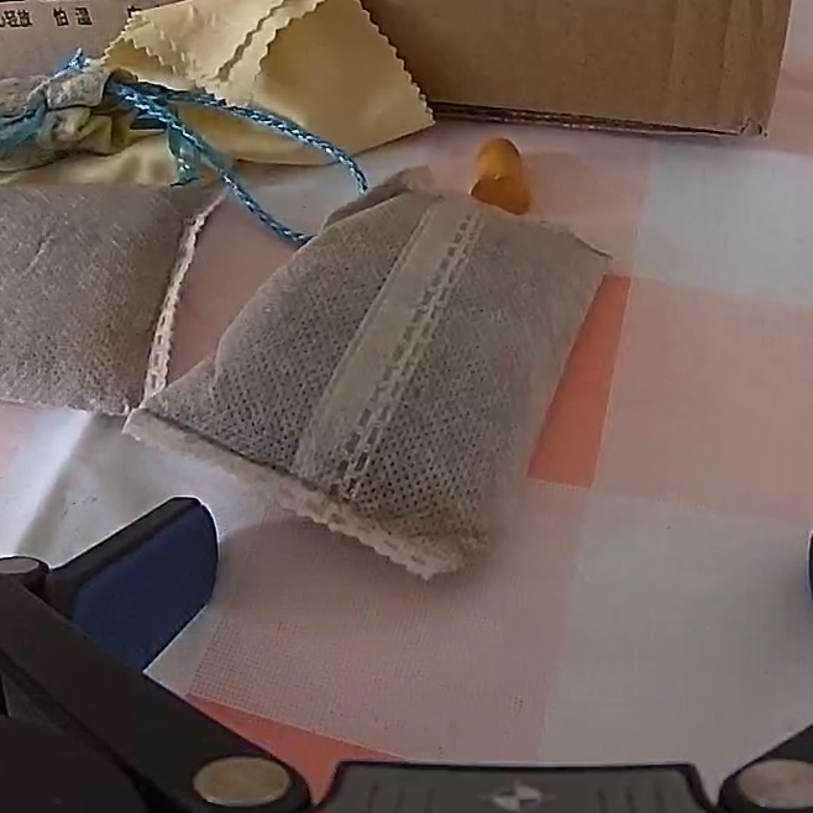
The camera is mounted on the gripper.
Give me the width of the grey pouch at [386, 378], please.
0.058 m

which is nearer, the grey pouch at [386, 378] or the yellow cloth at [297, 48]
The grey pouch

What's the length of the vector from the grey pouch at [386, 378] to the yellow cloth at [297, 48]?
0.092 m

